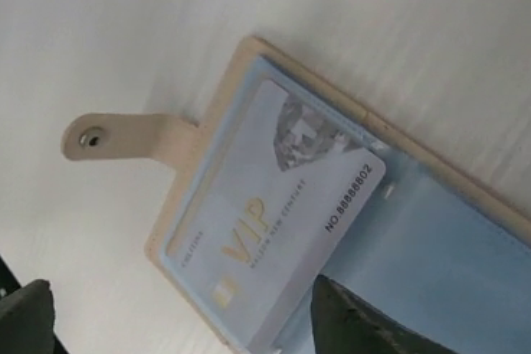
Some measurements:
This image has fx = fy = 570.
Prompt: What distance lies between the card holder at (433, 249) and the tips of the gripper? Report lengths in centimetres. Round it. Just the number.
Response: 7

